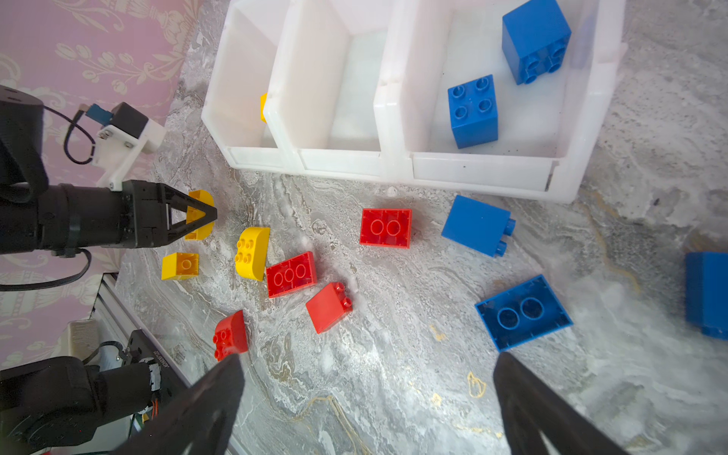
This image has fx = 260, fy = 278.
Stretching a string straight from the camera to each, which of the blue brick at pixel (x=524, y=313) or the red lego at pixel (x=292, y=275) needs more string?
The red lego.
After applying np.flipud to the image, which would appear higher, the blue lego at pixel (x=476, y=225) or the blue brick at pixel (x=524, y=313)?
The blue brick.
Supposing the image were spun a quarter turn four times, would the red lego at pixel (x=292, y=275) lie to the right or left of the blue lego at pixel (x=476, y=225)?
Left.
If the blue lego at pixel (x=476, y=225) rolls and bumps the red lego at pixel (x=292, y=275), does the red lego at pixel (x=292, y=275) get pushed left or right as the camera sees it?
Left.
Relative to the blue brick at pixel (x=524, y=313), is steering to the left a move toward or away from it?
Away from.
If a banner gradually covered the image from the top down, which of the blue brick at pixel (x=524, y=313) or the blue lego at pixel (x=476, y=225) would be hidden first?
The blue lego.
